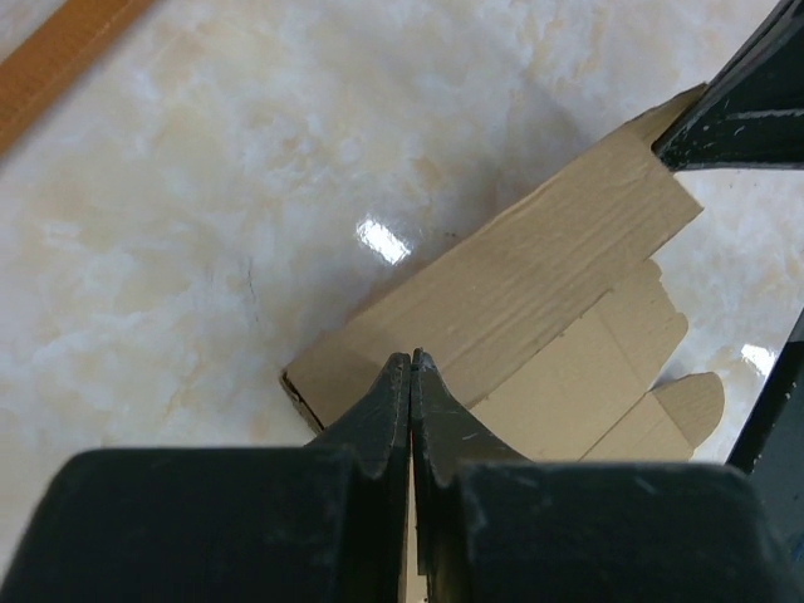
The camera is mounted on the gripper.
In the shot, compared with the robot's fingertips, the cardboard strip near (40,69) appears higher.
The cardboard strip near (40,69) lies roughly 0.198 m from the fingertips.
